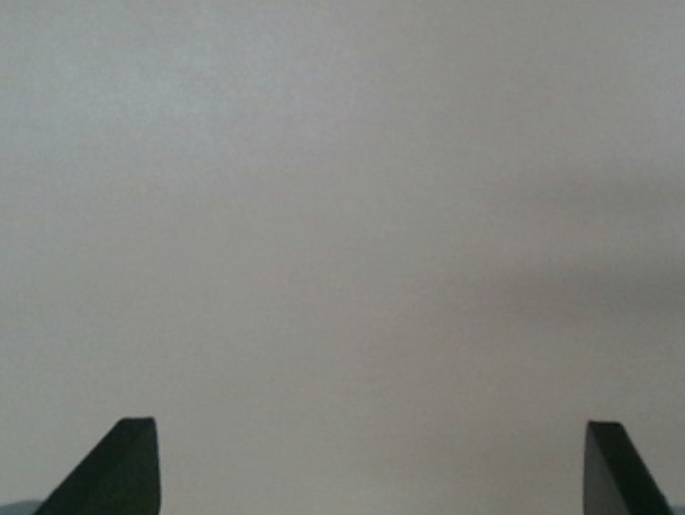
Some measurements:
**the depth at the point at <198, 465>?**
roughly 681 mm

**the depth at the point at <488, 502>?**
roughly 658 mm

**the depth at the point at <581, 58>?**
roughly 577 mm

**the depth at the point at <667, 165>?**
roughly 586 mm

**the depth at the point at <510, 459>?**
roughly 648 mm

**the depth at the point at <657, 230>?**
roughly 597 mm

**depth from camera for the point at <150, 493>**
roughly 160 mm

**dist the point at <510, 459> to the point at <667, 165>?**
roughly 293 mm

